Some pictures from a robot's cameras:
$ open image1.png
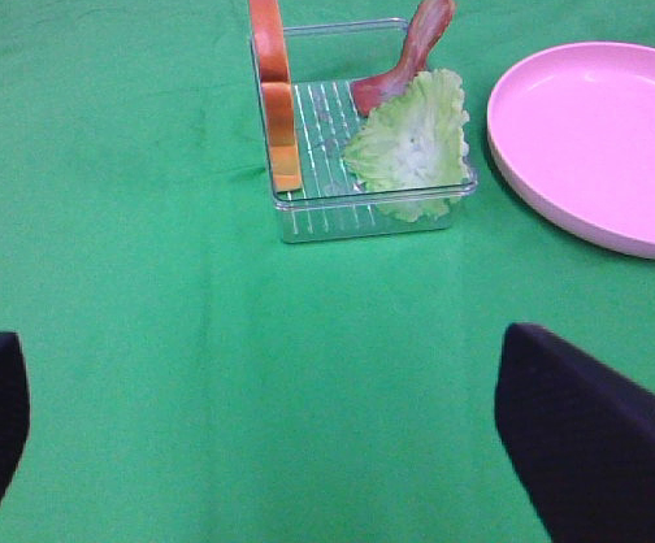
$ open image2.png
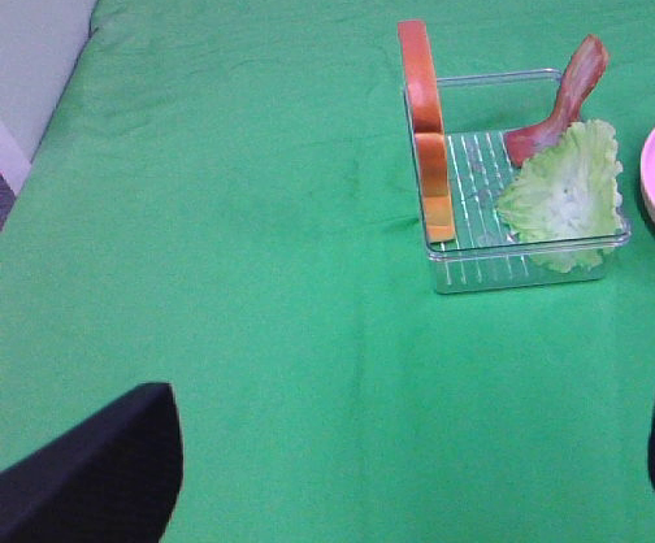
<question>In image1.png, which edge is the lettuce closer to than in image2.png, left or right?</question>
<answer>left</answer>
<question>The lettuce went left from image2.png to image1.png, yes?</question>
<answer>yes</answer>
